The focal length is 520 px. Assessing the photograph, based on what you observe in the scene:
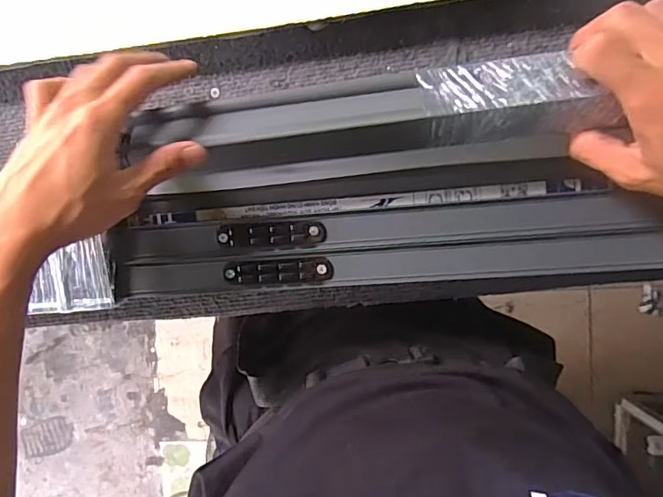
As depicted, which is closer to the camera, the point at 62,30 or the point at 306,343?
the point at 62,30

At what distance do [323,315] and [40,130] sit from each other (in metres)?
0.317

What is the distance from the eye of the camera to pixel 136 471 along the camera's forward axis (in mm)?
1505

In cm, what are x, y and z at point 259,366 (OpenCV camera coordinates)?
(-7.2, 11.4, 49.4)

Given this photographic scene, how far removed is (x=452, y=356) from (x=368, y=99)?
0.217 meters

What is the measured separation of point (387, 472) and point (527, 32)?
33.4cm

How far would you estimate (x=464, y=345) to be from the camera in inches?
18.29

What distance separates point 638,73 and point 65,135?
327mm

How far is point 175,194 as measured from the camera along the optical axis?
39.6 cm

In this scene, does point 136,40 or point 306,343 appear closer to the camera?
point 136,40

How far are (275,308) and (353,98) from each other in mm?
183

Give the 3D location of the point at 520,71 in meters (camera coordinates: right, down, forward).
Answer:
(0.120, -0.116, 0.355)

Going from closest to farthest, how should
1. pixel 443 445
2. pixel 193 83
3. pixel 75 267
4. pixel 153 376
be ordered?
pixel 443 445 → pixel 75 267 → pixel 193 83 → pixel 153 376

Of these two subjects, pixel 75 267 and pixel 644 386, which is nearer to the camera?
pixel 75 267

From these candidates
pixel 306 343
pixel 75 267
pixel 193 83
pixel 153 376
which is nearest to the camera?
pixel 75 267

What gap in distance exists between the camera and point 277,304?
43.7 cm

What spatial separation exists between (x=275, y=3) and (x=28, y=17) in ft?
0.661

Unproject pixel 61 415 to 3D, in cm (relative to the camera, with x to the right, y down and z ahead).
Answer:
(-84.4, 52.2, 151.4)

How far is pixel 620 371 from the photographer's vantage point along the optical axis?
59.52 inches

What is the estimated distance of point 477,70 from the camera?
0.358 meters

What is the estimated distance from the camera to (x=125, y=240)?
38.6 centimetres

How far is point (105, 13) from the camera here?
1.273 ft

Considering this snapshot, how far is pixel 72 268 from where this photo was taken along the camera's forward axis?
1.232ft
